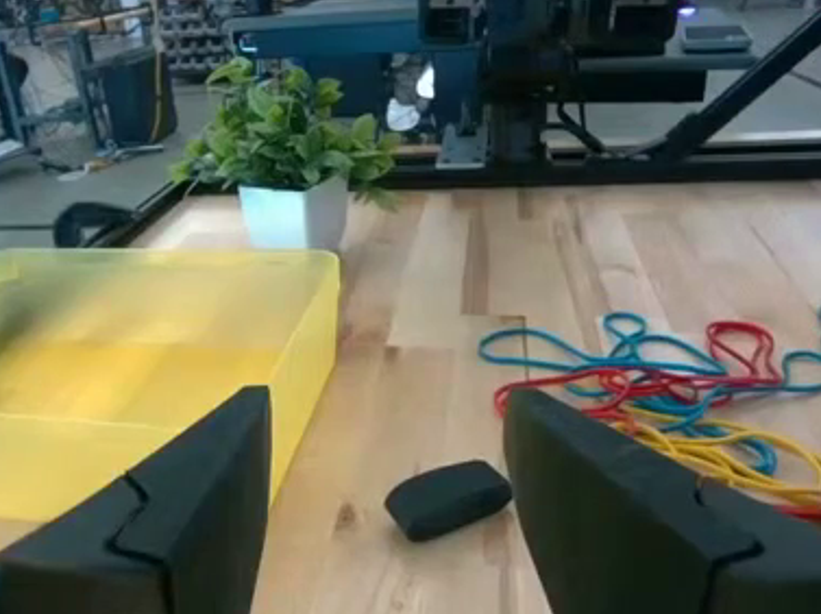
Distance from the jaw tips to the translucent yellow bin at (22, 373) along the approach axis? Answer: 11.4 inches
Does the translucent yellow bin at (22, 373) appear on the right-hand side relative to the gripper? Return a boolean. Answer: False
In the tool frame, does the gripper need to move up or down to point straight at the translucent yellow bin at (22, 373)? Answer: Down
